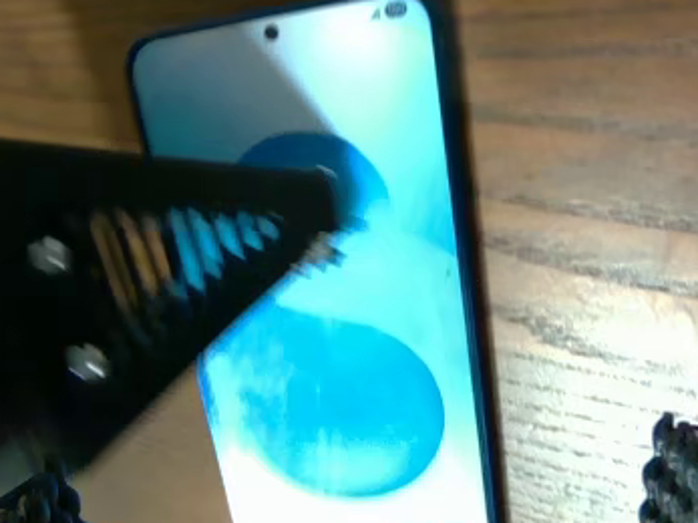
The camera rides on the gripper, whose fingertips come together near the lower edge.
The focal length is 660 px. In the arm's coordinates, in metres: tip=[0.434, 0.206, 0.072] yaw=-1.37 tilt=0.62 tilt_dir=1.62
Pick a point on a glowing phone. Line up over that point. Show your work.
Glowing phone: at (344, 379)
Spot straight below the gripper: (539, 322)
Gap right in the picture ≈ -0.047 m
Gap up in the picture ≈ -0.024 m
Picture right, in the arm's axes = (cos(yaw), sin(yaw)) = (cos(-1.37), sin(-1.37)) = (0.199, -0.980)
Picture up, in the arm's axes = (-sin(yaw), cos(yaw)) = (0.980, 0.199)
Move = gap right * picture right + gap up * picture up = -0.047 * (0.199, -0.980) + (-0.024) * (0.980, 0.199) = (-0.033, 0.041) m
Goal = tip + move = (0.434, 0.206) + (-0.033, 0.041) = (0.401, 0.247) m
Distance to move = sqrt((-0.033)^2 + 0.041^2) = 0.053 m
Lined up before moving (within 0.02 m)? 0.053 >= 0.02, so no
